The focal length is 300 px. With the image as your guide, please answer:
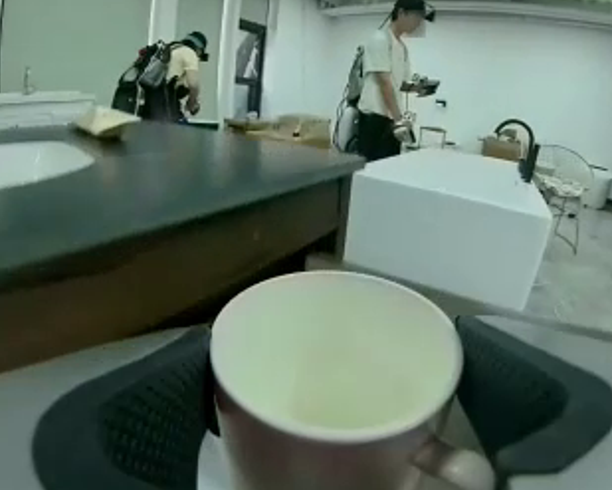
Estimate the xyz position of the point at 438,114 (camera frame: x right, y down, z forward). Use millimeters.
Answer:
(2093, -2007, 4107)

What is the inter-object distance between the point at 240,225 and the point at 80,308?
9.7 centimetres

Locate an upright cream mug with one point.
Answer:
(335, 409)

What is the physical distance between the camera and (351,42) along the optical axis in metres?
4.400

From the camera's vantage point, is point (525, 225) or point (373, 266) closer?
point (525, 225)

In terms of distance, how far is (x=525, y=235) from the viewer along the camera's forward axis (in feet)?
2.673

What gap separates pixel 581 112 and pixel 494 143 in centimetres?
150.8

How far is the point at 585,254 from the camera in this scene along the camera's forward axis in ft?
5.930

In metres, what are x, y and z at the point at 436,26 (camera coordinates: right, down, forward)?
(2.027, -3.319, 3.575)

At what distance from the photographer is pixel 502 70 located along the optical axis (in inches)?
131.76

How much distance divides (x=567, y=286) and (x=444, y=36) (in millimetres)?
4111

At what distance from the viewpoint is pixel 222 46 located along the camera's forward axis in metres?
3.312

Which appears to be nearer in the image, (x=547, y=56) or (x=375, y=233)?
(x=375, y=233)

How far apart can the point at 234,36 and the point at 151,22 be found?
1182 millimetres

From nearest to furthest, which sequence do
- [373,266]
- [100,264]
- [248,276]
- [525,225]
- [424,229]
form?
[100,264] < [248,276] < [525,225] < [424,229] < [373,266]

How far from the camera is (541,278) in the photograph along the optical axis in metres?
1.540

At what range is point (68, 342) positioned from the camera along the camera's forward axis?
110 millimetres

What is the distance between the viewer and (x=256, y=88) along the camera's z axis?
14.019ft
